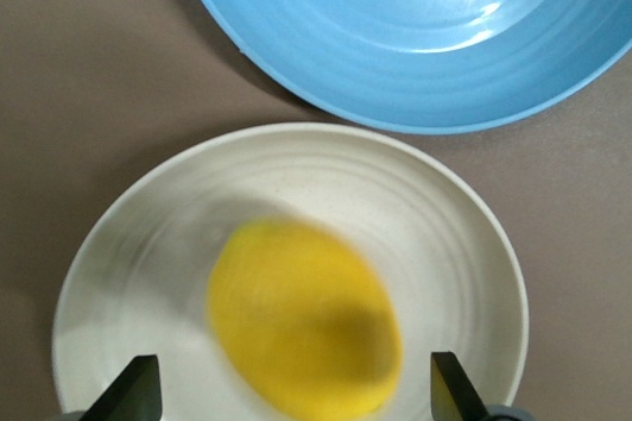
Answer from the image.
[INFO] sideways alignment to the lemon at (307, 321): Right 0.2 cm
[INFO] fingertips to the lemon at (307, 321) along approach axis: 3.8 cm
